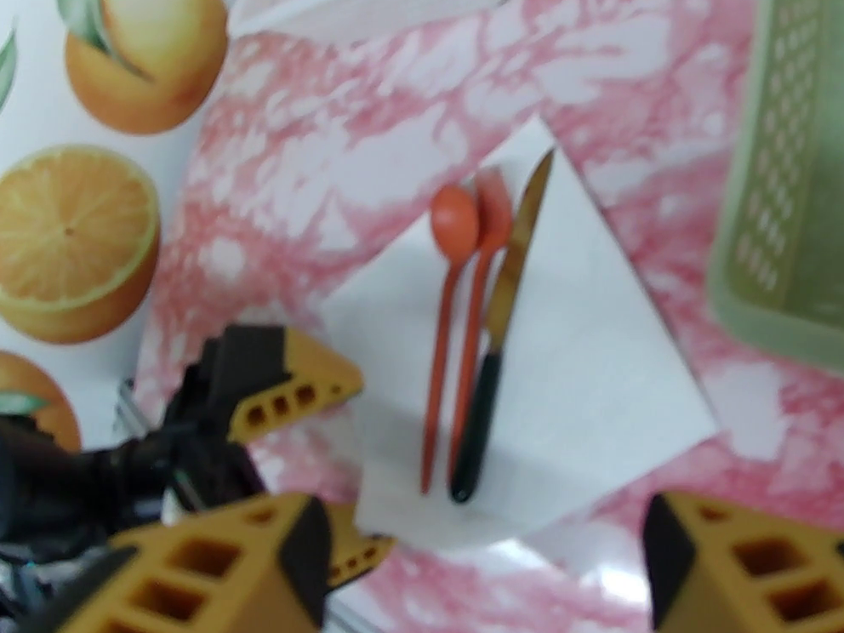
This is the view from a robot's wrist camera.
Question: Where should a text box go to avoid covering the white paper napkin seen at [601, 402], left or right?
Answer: left

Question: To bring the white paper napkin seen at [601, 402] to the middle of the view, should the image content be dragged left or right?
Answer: left

